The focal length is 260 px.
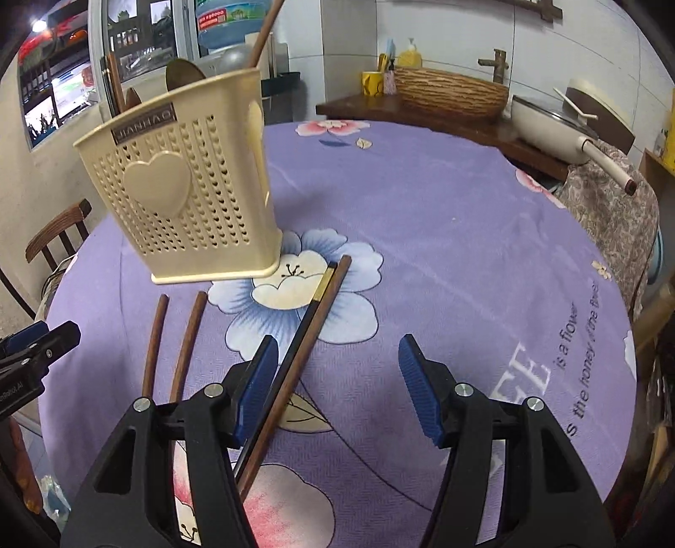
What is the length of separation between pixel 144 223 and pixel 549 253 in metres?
0.384

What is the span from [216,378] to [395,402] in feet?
0.374

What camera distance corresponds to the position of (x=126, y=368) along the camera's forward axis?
14.5 centimetres

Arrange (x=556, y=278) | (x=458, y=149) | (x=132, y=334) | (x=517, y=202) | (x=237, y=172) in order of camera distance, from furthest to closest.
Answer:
(x=458, y=149) → (x=517, y=202) → (x=556, y=278) → (x=132, y=334) → (x=237, y=172)

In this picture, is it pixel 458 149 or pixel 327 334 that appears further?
pixel 458 149

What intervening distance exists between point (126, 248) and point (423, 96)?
0.767 m

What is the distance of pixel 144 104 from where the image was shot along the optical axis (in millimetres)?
93

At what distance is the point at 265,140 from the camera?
1.426 ft

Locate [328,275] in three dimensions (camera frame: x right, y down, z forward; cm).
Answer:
(-0.7, 0.2, 20.3)

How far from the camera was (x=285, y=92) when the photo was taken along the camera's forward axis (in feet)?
2.254

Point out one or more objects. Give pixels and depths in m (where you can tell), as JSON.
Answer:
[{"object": "pot", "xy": [549, 131]}, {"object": "woven basin", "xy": [452, 95], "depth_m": 0.526}]

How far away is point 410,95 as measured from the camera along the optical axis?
61.8 centimetres

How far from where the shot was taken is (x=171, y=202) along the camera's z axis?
0.482 feet

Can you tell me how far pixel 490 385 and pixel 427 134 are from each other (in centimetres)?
48.7

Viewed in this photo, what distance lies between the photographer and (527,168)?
1.685 ft

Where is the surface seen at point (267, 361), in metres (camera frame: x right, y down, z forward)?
(-0.029, 0.038, 0.102)

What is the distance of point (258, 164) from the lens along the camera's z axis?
0.179 metres

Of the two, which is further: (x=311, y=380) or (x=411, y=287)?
(x=411, y=287)
